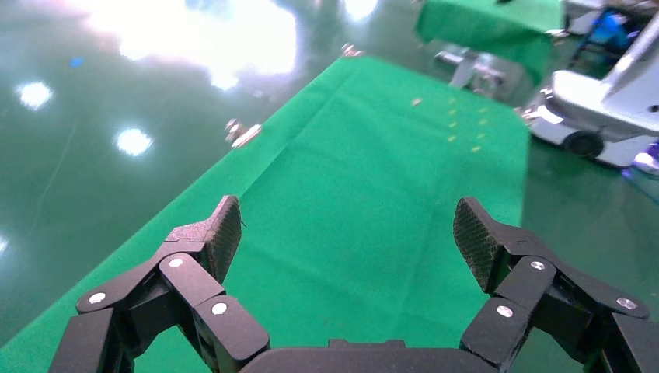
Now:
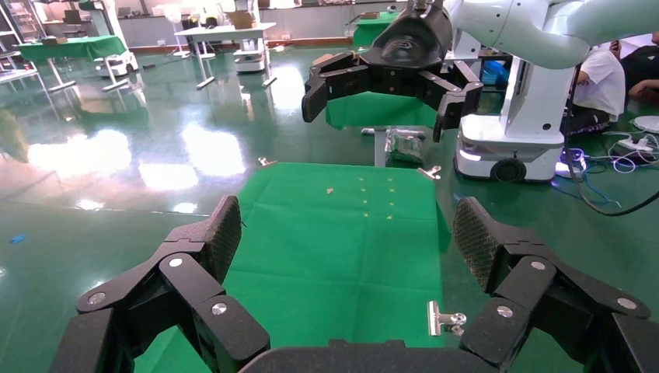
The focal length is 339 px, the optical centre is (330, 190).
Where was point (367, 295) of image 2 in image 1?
[441, 217]
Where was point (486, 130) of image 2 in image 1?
[580, 93]
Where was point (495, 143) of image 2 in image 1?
[585, 110]
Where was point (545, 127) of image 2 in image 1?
[651, 108]
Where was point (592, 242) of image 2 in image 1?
[643, 242]
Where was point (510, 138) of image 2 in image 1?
[605, 110]
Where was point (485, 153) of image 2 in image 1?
[568, 118]
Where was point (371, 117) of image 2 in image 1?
[470, 38]
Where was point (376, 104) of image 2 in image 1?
[481, 24]
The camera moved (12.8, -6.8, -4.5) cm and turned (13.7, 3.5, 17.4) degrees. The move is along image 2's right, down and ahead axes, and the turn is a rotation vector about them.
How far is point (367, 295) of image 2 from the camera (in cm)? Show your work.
In image 1: (441, 217)
Lens distortion: small
Corrected for the turn = (441, 217) rotated by (-13.7, -3.5, -17.4) degrees = (438, 266)
Parallax in x = 438 − 367 = 71 px
Pixels from centre = 438 − 330 = 108 px
Depth = (focal length × move right − pixels from centre × move ahead) / parallax = (339 × 12.8 − 108 × (-4.5)) / 71 = (4339.2 − (-486)) / 71 = 4825.2 / 71 = 68.0 cm
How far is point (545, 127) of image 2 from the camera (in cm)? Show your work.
In image 1: (651, 108)
Lens distortion: small
Corrected for the turn = (651, 108) rotated by (-13.7, -3.5, -17.4) degrees = (575, 112)
Parallax in x = 575 − 545 = 30 px
Pixels from centre = 575 − 330 = 245 px
Depth = (focal length × move right − pixels from centre × move ahead) / parallax = (339 × 12.8 − 245 × (-4.5)) / 30 = (4339.2 − (-1102.5)) / 30 = 5441.7 / 30 = 181.4 cm
